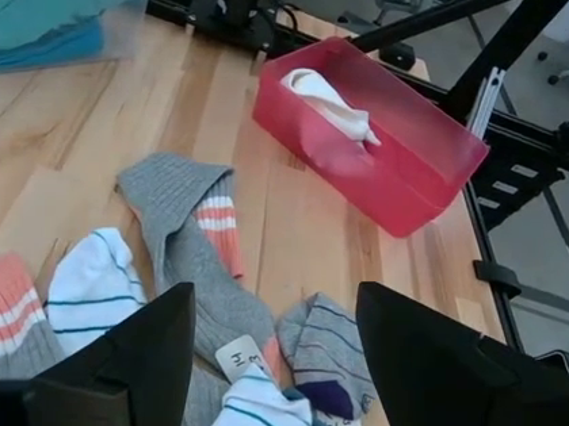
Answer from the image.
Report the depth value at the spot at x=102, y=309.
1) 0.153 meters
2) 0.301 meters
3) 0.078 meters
2) 0.301 meters
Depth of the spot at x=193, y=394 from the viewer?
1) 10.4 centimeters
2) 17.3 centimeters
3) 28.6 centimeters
3) 28.6 centimeters
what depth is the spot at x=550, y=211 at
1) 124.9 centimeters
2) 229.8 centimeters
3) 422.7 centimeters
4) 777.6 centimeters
2) 229.8 centimeters
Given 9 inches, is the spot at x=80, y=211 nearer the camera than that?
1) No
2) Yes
1) No
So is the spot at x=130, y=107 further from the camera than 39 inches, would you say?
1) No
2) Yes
1) No
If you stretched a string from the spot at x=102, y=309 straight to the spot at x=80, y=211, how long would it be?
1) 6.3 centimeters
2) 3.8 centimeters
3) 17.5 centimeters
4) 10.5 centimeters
4) 10.5 centimeters
